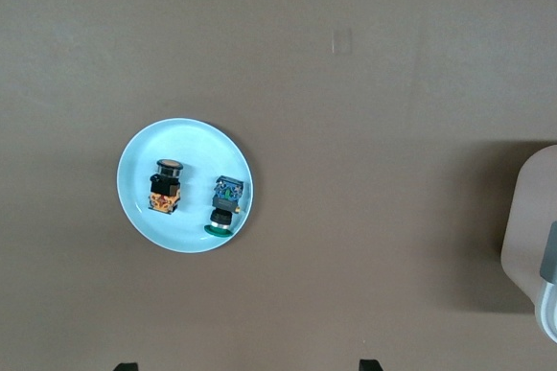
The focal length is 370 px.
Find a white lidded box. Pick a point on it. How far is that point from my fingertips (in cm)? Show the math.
Where the fingertips would meet: pixel (251, 369), depth ~ 16.4 cm
White lidded box: pixel (545, 235), depth ~ 39.2 cm
Forward = object depth - fingertip depth = 39.2 - 16.4 = 22.8 cm
Right of the fingertips ~ 29.7 cm
Down from the fingertips ~ -5.6 cm
Total distance = sqrt(forward**2 + right**2 + down**2) = sqrt(22.8**2 + 29.7**2 + (-5.6)**2) = 37.9 cm
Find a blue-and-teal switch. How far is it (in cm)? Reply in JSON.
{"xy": [225, 203], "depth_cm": 49.4}
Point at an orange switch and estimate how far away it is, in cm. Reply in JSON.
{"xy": [165, 187], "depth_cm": 48.8}
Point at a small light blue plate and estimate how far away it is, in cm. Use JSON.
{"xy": [193, 140], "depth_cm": 49.5}
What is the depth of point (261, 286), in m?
0.565
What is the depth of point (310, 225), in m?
0.532
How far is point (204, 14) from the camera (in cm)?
45.0
